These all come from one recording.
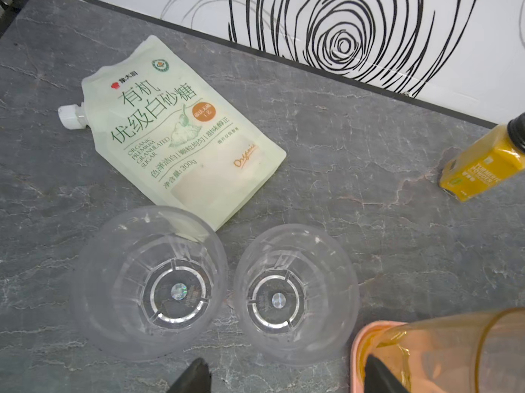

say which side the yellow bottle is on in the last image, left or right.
right
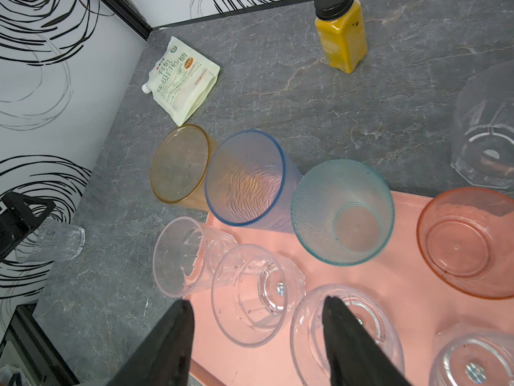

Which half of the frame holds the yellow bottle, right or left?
right
